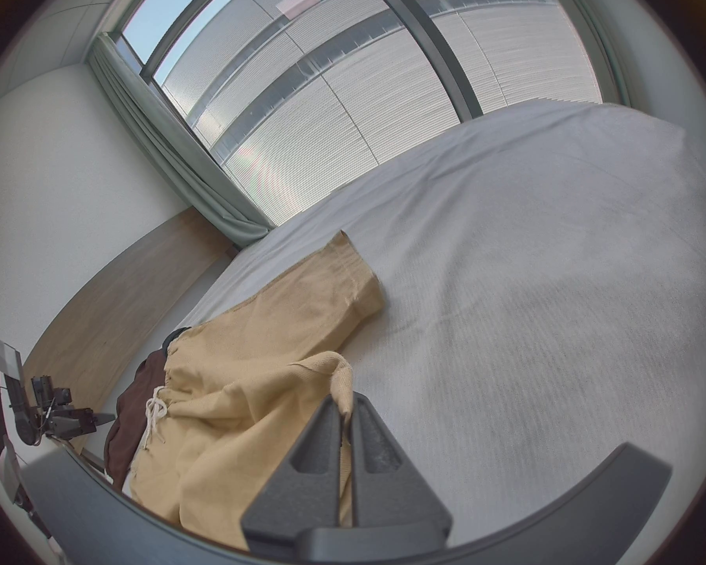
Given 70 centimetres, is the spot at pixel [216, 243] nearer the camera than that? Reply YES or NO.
NO
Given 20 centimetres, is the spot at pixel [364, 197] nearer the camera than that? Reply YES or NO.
NO
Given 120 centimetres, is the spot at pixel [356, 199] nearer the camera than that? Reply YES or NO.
YES
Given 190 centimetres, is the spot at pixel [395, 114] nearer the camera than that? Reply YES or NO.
YES
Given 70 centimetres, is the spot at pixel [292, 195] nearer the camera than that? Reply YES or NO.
NO
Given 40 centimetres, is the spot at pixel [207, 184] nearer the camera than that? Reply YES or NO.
NO
